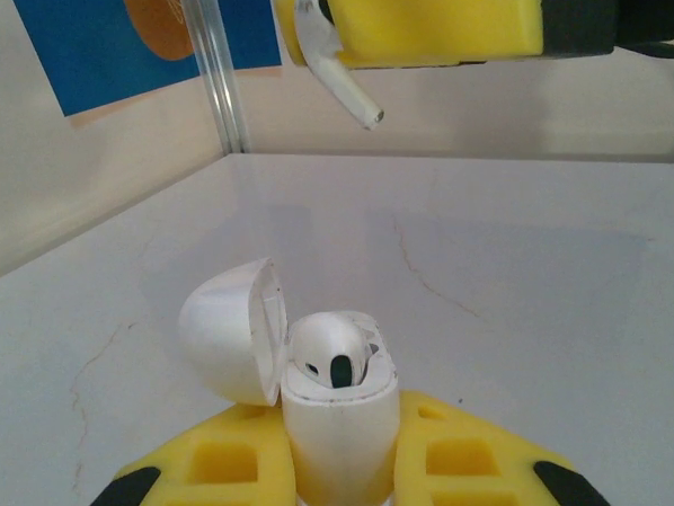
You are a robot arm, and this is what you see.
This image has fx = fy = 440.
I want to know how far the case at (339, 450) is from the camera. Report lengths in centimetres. Somewhere near 7 cm.
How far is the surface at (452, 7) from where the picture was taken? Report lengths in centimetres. The camera is 8 cm from the surface at (452, 7).
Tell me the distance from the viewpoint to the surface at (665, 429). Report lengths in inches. The surface at (665, 429) sits about 8 in away.
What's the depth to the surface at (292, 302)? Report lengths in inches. I'd estimate 14 in.
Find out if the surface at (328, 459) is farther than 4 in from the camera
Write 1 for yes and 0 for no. 0
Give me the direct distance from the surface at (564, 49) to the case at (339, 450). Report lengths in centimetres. Close to 9 cm.
